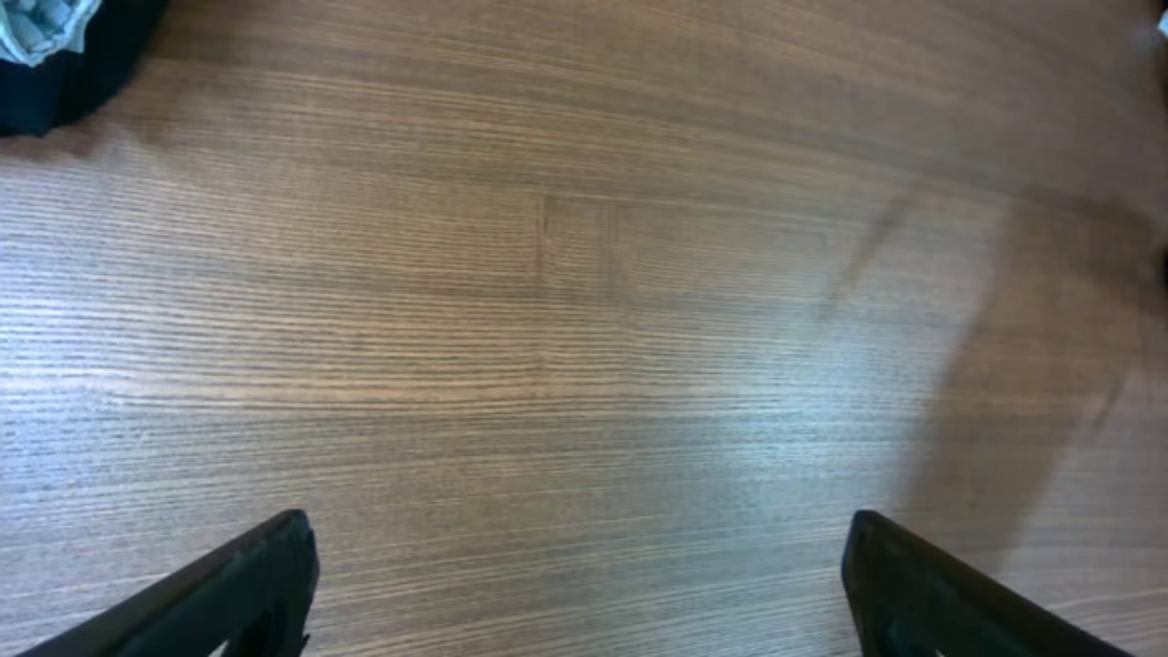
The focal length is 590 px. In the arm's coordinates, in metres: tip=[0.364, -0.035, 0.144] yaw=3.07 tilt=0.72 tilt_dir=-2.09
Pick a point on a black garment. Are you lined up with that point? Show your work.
Black garment: at (55, 92)
Going straight down, the gripper lands at: (442, 476)
Error right in the picture ≈ -0.135 m
Error up in the picture ≈ 0.125 m
Picture right, in the arm's axes = (cos(yaw), sin(yaw)) = (cos(3.07), sin(3.07)) = (-0.997, 0.072)
Picture up, in the arm's axes = (-sin(yaw), cos(yaw)) = (-0.072, -0.997)
Move = error right × picture right + error up × picture up = -0.135 × (-0.997, 0.072) + 0.125 × (-0.072, -0.997) = (0.126, -0.134) m
Target = tip + move = (0.364, -0.035) + (0.126, -0.134) = (0.490, -0.169) m
Length of the move = √(0.126² + (-0.134)²) = 0.184 m
Lined up (within 0.02 m)? 0.184 ≥ 0.02, so no
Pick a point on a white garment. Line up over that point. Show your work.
White garment: at (30, 39)
Going straight down, the gripper lands at: (442, 476)
Error right in the picture ≈ -0.129 m
Error up in the picture ≈ 0.125 m
Picture right, in the arm's axes = (cos(yaw), sin(yaw)) = (cos(3.07), sin(3.07)) = (-0.997, 0.072)
Picture up, in the arm's axes = (-sin(yaw), cos(yaw)) = (-0.072, -0.997)
Move = error right × picture right + error up × picture up = -0.129 × (-0.997, 0.072) + 0.125 × (-0.072, -0.997) = (0.120, -0.134) m
Target = tip + move = (0.364, -0.035) + (0.120, -0.134) = (0.484, -0.169) m
Length of the move = √(0.120² + (-0.134)²) = 0.180 m
Lined up already (within 0.02 m)? 0.180 ≥ 0.02, so no
